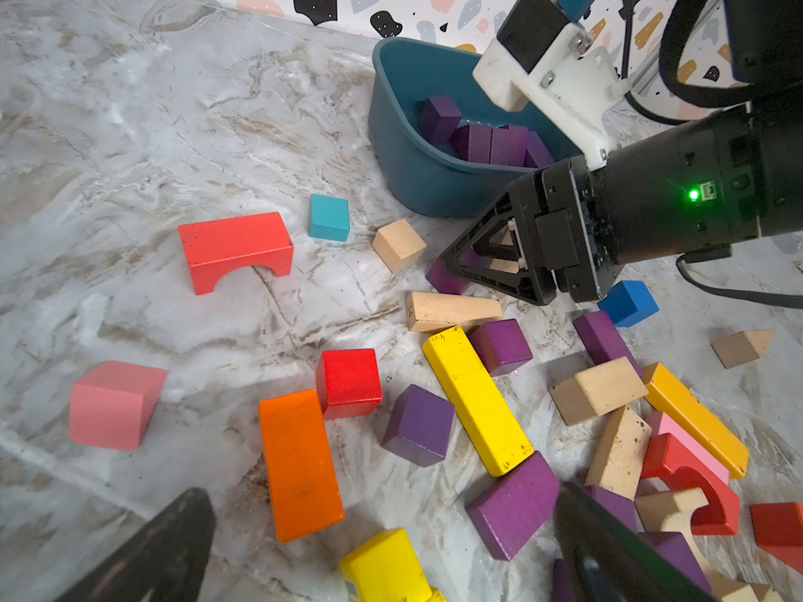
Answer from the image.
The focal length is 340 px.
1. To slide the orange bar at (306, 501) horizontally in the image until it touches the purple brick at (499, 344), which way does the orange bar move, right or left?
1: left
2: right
2
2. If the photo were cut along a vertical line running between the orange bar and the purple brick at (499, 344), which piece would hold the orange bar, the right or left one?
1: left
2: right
1
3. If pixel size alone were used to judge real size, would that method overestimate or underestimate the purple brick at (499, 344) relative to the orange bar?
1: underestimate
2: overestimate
1
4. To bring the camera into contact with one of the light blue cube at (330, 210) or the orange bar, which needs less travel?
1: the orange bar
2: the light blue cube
1
